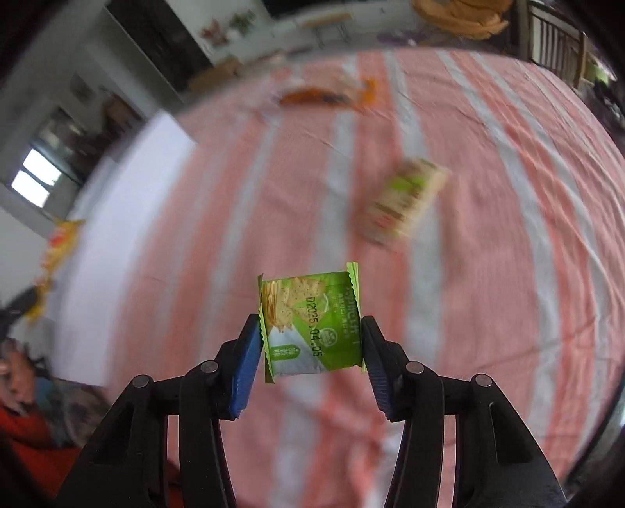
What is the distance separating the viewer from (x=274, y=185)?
26.1cm

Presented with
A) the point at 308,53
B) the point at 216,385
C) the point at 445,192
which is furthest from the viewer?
the point at 308,53

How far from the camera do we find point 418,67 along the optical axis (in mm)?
283

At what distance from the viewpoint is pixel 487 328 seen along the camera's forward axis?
0.435 ft

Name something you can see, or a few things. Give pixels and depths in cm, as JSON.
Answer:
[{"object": "striped tablecloth", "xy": [508, 274], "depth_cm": 14.0}, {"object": "pale green-and-white packet", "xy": [406, 203], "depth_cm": 17.9}, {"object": "small green cracker packet", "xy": [311, 321], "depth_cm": 10.0}, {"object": "white box wall", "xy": [117, 219], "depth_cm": 30.3}, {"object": "orange packet", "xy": [324, 96], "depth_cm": 29.3}]

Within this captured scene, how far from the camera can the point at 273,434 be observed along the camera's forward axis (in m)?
0.153

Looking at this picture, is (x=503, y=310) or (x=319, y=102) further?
(x=319, y=102)

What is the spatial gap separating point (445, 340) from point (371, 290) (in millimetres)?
67

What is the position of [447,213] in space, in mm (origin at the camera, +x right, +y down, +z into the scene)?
(116, -39, 178)

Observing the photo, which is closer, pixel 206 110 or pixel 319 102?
pixel 319 102

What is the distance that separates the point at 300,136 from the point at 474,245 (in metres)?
0.241

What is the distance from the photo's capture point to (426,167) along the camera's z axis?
0.188m

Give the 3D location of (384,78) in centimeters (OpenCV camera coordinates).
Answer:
(11.8, -28.8, 29.2)

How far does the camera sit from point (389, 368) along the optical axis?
0.069 meters

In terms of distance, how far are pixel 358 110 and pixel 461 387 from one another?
12.54 inches

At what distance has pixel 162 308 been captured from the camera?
24.8 centimetres

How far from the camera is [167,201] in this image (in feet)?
1.125
